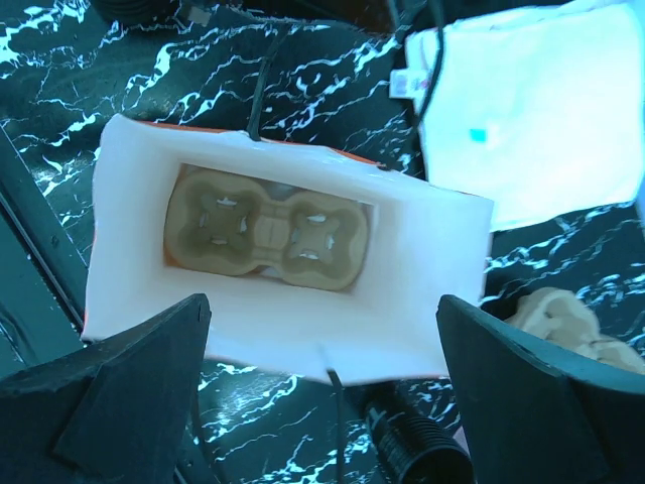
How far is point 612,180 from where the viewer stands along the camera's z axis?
0.494 metres

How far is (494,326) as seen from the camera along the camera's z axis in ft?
0.340

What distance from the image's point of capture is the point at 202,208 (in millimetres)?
434

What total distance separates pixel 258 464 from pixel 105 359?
488mm

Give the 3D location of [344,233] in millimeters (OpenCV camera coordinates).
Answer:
(20, -15, 456)

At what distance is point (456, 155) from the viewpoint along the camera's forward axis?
484mm

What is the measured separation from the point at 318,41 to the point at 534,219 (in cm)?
34.0

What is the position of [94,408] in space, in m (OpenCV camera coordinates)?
(-0.044, 0.031, 0.074)

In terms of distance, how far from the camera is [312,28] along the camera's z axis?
1.488 ft

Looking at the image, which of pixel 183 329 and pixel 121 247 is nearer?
pixel 183 329

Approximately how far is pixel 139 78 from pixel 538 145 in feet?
1.538

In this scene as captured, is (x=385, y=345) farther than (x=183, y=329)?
Yes

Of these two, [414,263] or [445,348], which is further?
[414,263]

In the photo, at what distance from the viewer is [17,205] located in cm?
41.1

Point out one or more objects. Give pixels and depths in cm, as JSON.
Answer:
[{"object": "brown cup carrier", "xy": [264, 228], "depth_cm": 42.8}]

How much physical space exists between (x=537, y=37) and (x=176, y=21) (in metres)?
0.416

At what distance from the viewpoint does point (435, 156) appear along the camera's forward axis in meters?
0.483

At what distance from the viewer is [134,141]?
0.205 meters
